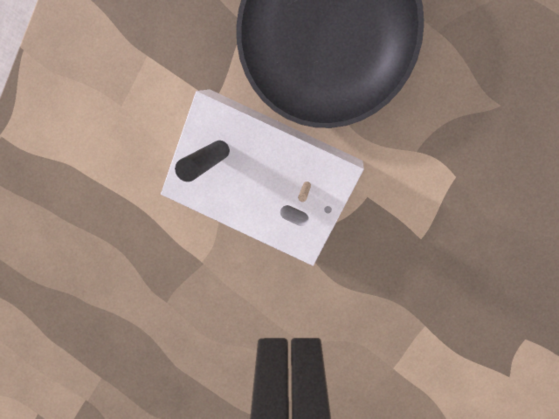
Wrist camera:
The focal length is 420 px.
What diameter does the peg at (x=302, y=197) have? Approx. 0.5 cm.
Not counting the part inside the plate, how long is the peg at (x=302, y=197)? Approx. 2.7 cm.
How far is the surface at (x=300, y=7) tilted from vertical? Approx. 90°.
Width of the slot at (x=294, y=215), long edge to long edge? Approx. 1.0 cm.
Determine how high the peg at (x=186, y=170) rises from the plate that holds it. Approx. 5.8 cm.
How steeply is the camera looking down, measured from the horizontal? Approx. 70°.
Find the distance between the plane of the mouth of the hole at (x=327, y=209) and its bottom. Approx. 0.4 cm.
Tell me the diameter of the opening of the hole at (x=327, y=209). Approx. 0.5 cm.
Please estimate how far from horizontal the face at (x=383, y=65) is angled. Approx. 36°.
